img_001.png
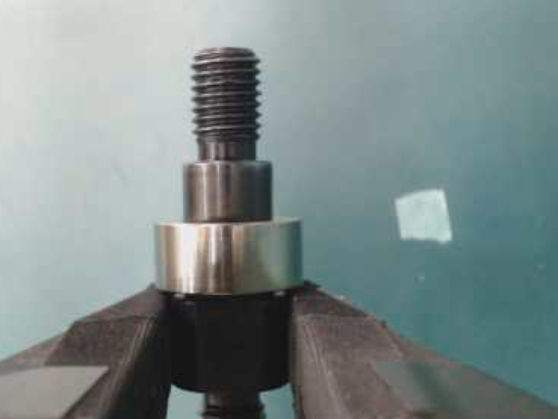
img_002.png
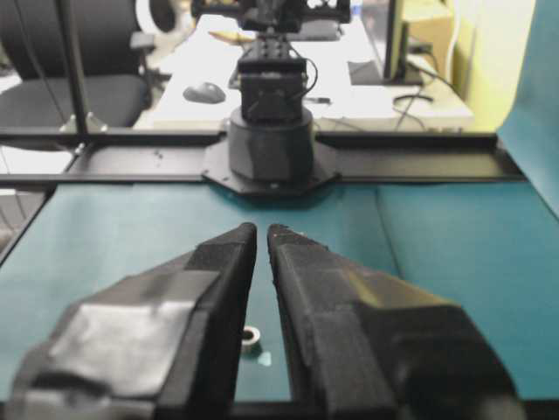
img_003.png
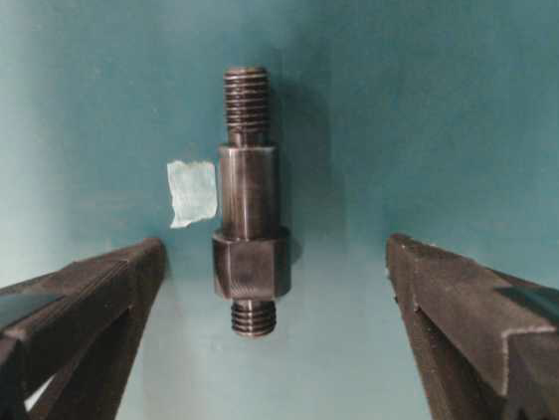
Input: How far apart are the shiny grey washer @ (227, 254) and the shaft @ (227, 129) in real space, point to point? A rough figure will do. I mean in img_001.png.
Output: The distance of the shiny grey washer @ (227, 254) from the shaft @ (227, 129) is about 2 centimeters.
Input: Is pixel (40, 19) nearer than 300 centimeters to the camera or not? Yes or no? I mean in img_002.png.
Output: Yes.
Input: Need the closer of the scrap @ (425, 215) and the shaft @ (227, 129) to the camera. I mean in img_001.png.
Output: Of the scrap @ (425, 215) and the shaft @ (227, 129), the lower depth value goes to the shaft.
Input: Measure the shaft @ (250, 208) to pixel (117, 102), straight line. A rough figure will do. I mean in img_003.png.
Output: The shaft @ (250, 208) and pixel (117, 102) sit about 4 centimeters from each other.
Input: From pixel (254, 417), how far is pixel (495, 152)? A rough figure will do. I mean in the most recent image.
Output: The real-world distance between pixel (254, 417) and pixel (495, 152) is approximately 10 centimeters.
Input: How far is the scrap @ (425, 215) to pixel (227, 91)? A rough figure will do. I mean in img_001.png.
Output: In the real scene, the scrap @ (425, 215) and pixel (227, 91) are separated by 8 centimeters, point to point.
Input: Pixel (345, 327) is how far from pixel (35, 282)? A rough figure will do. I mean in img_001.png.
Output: Pixel (345, 327) lies at a distance from pixel (35, 282) of about 12 centimeters.
